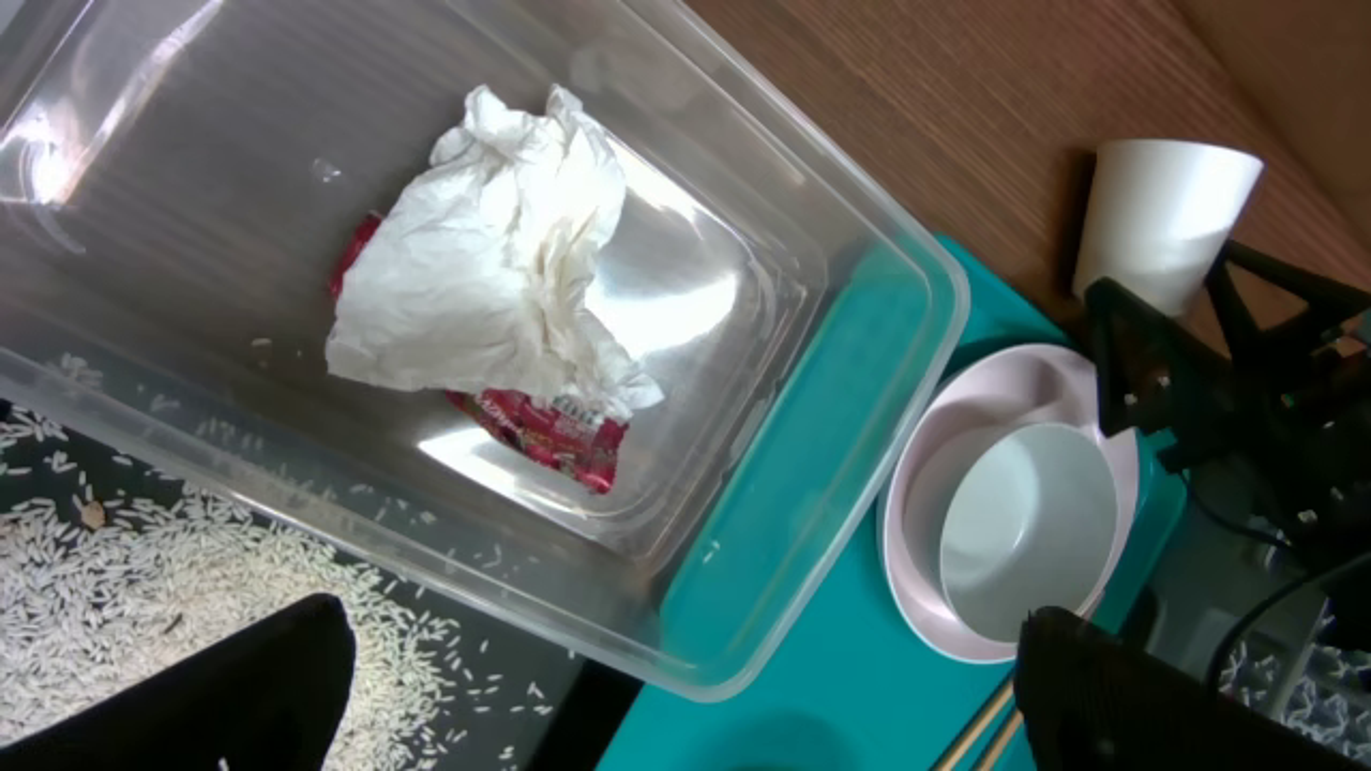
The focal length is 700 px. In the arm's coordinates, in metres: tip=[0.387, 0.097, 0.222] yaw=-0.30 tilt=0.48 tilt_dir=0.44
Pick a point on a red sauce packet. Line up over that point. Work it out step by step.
Red sauce packet: pixel (568, 437)
Going straight down, the gripper lands at: (511, 408)
Error right in the image: about 0.023 m
Error up in the image: about -0.014 m
Image right, in the arm's axes = (cos(yaw), sin(yaw)) = (cos(-0.30), sin(-0.30)) = (0.955, -0.296)
Image up, in the arm's axes = (-sin(yaw), cos(yaw)) = (0.296, 0.955)
Move = error right * image right + error up * image up = 0.023 * (0.955, -0.296) + (-0.014) * (0.296, 0.955) = (0.018, -0.020) m
New position = tip + move = (0.387, 0.097) + (0.018, -0.020) = (0.405, 0.077) m
Length of the move = sqrt(0.018^2 + (-0.020)^2) = 0.027 m
Lined up before moving (within 0.02 m)? 0.027 >= 0.02, so no
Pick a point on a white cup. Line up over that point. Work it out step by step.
White cup: pixel (1172, 185)
Going straight down, the gripper lands at: (511, 408)
Error right in the image: about 0.323 m
Error up in the image: about 0.102 m
Image right, in the arm's axes = (cos(yaw), sin(yaw)) = (cos(-0.30), sin(-0.30)) = (0.955, -0.296)
Image up, in the arm's axes = (-sin(yaw), cos(yaw)) = (0.296, 0.955)
Move = error right * image right + error up * image up = 0.323 * (0.955, -0.296) + 0.102 * (0.296, 0.955) = (0.339, 0.002) m
New position = tip + move = (0.387, 0.097) + (0.339, 0.002) = (0.726, 0.099) m
Length of the move = sqrt(0.339^2 + 0.002^2) = 0.339 m
Lined up before moving (within 0.02 m)? 0.339 >= 0.02, so no
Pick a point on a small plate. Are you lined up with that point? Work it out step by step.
Small plate: pixel (1025, 386)
Going straight down, the gripper lands at: (511, 408)
Error right in the image: about 0.290 m
Error up in the image: about -0.006 m (measured parallel to the ground, though from here the point appears above the landing spot)
Image right, in the arm's axes = (cos(yaw), sin(yaw)) = (cos(-0.30), sin(-0.30)) = (0.955, -0.296)
Image up, in the arm's axes = (-sin(yaw), cos(yaw)) = (0.296, 0.955)
Move = error right * image right + error up * image up = 0.290 * (0.955, -0.296) + (-0.006) * (0.296, 0.955) = (0.275, -0.092) m
New position = tip + move = (0.387, 0.097) + (0.275, -0.092) = (0.662, 0.005) m
Length of the move = sqrt(0.275^2 + (-0.092)^2) = 0.290 m
Lined up (within 0.02 m)? 0.290 >= 0.02, so no
